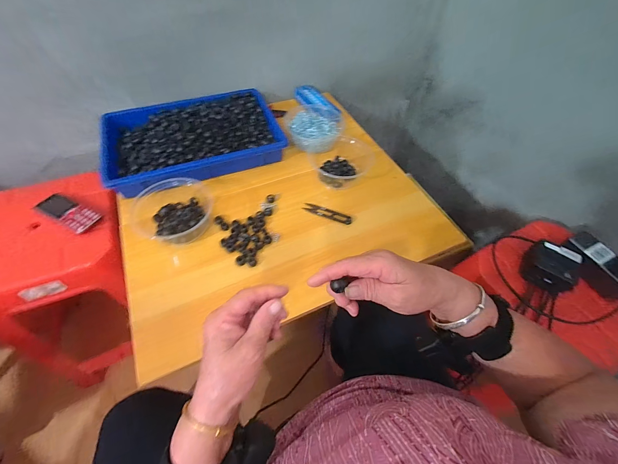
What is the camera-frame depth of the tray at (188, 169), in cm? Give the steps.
Edge pixels: (99, 168), (279, 125)
Actual span across the view ≈ 42.0 cm
Span in the image = √((279 - 99)² + (168 - 125)²) = 185 px
Focal length ≈ 280 px
Depth = focal length × actual span / span in the image = 280 × 42.0 / 185 = 63.6 cm
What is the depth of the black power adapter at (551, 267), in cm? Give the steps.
Edge pixels: (524, 255), (578, 279)
Actual span across the view ≈ 11.6 cm
Span in the image = √((578 - 524)² + (279 - 255)²) = 59 px
Depth = focal length × actual span / span in the image = 280 × 11.6 / 59 = 55.1 cm
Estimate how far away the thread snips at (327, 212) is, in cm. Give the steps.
Edge pixels: (303, 205), (352, 221)
Actual span across the view ≈ 10.3 cm
Span in the image = √((352 - 303)² + (221 - 205)²) = 52 px
Depth = focal length × actual span / span in the image = 280 × 10.3 / 52 = 55.5 cm
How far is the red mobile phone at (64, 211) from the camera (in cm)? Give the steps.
Edge pixels: (45, 198), (93, 226)
Actual span across the view ≈ 11.2 cm
Span in the image = √((93 - 45)² + (226 - 198)²) = 56 px
Depth = focal length × actual span / span in the image = 280 × 11.2 / 56 = 56.0 cm
